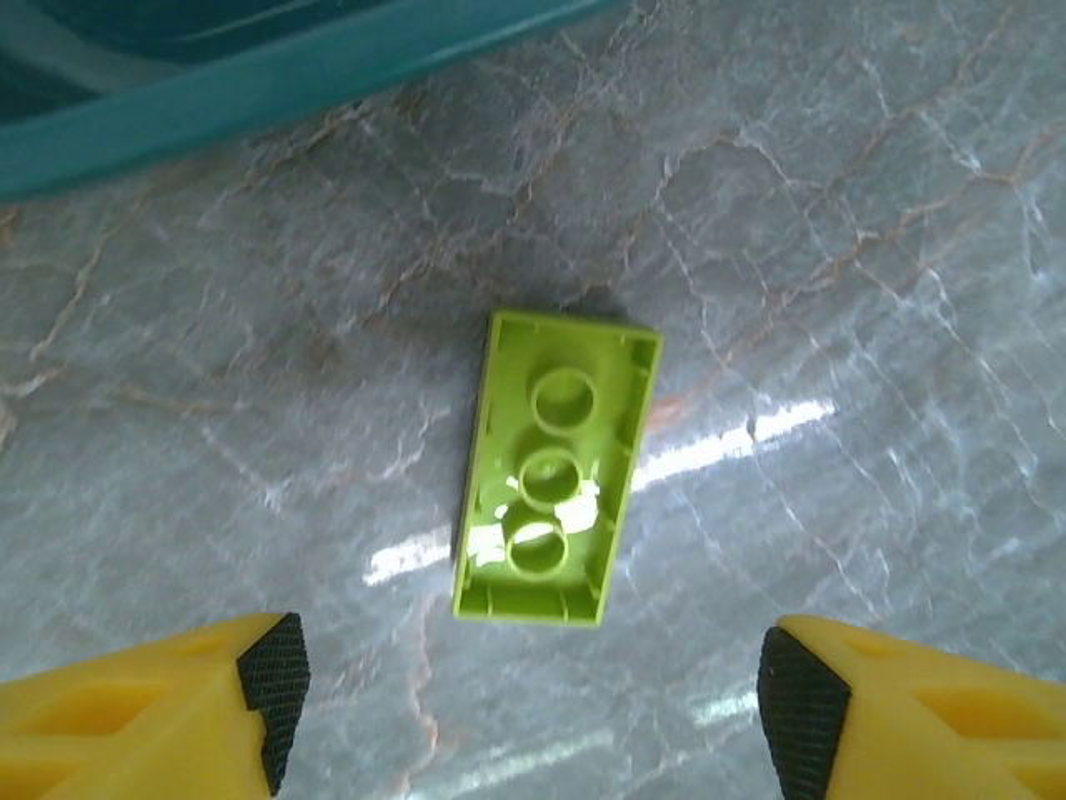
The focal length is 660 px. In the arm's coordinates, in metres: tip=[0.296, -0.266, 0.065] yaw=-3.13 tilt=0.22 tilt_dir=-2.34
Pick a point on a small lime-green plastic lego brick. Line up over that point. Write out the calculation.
Small lime-green plastic lego brick: pixel (568, 382)
Where the gripper would land: (502, 514)
Gap right in the image ≈ 0.014 m
Gap up in the image ≈ 0.027 m
Image right, in the arm's axes = (cos(yaw), sin(yaw)) = (cos(-3.13), sin(-3.13)) = (-1.000, -0.012)
Image up, in the arm's axes = (-sin(yaw), cos(yaw)) = (0.012, -1.000)
Move = gap right × image right + gap up × image up = 0.014 × (-1.000, -0.012) + 0.027 × (0.012, -1.000) = (-0.014, -0.027) m
Goal = tip + move = (0.296, -0.266) + (-0.014, -0.027) = (0.282, -0.293) m
Length of the move = √((-0.014)² + (-0.027)²) = 0.030 m
Lined up before the move (within 0.02 m)? 0.030 ≥ 0.02, so no
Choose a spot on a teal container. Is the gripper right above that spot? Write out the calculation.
Teal container: pixel (160, 50)
Where the gripper would land: (502, 514)
Gap right in the image ≈ -0.053 m
Gap up in the image ≈ 0.086 m
Image right, in the arm's axes = (cos(yaw), sin(yaw)) = (cos(-3.13), sin(-3.13)) = (-1.000, -0.012)
Image up, in the arm's axes = (-sin(yaw), cos(yaw)) = (0.012, -1.000)
Move = gap right × image right + gap up × image up = -0.053 × (-1.000, -0.012) + 0.086 × (0.012, -1.000) = (0.054, -0.085) m
Goal = tip + move = (0.296, -0.266) + (0.054, -0.085) = (0.350, -0.351) m
Length of the move = √(0.054² + (-0.085)²) = 0.101 m
Lined up (within 0.02 m)? 0.101 ≥ 0.02, so no
